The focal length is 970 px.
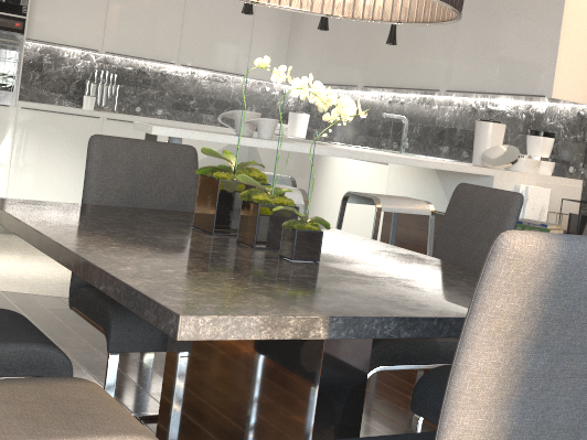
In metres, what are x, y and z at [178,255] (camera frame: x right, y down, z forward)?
(-0.25, 0.08, 2.24)

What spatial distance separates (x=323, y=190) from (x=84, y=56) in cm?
248

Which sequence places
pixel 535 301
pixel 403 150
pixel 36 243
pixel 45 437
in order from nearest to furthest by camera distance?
pixel 535 301, pixel 45 437, pixel 36 243, pixel 403 150

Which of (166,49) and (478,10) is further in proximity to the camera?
(166,49)

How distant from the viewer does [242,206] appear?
102 inches

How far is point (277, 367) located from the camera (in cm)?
230

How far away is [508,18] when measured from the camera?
6.04m

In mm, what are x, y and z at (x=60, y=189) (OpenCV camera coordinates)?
(-1735, -243, 7926)

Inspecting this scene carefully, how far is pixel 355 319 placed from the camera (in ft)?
5.65

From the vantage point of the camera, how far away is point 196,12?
844cm

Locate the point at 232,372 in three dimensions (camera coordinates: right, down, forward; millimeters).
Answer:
(-146, 378, 2517)

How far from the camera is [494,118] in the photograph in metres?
6.61

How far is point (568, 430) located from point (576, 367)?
0.11 m

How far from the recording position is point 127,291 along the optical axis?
1806 millimetres

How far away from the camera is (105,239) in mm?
2363

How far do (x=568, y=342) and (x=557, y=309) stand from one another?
72mm

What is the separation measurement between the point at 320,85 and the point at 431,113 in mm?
4834

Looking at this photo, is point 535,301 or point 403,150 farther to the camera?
point 403,150

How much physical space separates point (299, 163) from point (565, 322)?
20.4 feet

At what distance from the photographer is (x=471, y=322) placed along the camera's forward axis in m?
1.46

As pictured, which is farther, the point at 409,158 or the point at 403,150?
the point at 403,150

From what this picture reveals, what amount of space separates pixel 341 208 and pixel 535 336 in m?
3.50

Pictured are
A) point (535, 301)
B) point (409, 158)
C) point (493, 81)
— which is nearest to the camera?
point (535, 301)
